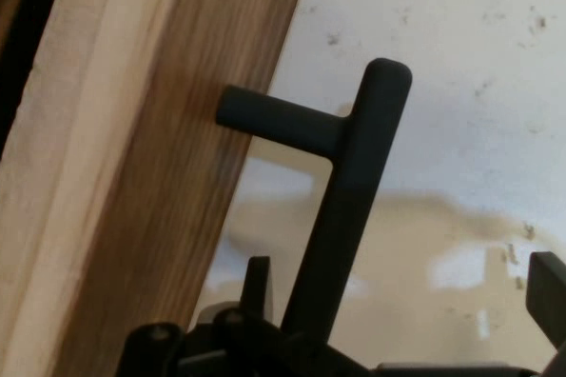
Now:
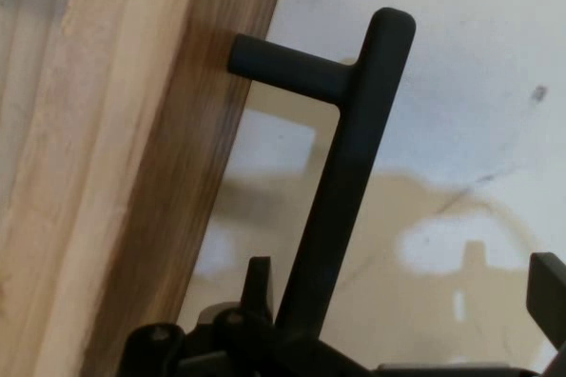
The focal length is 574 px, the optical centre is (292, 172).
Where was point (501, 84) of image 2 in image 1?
out of view
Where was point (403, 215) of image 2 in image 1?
out of view
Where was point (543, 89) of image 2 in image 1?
out of view
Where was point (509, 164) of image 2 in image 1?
out of view
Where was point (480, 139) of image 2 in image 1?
out of view
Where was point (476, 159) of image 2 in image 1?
out of view
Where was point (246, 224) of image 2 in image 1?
out of view
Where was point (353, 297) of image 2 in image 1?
out of view
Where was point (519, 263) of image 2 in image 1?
out of view
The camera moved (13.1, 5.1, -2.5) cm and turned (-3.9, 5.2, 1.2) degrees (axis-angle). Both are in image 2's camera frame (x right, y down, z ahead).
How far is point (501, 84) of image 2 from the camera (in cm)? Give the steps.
Match in image 1: out of view, so can't triangulate
Depth by eye ≈ 25.0 cm
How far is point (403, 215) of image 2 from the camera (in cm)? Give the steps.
Match in image 1: out of view, so can't triangulate
Depth by eye ≈ 25.1 cm
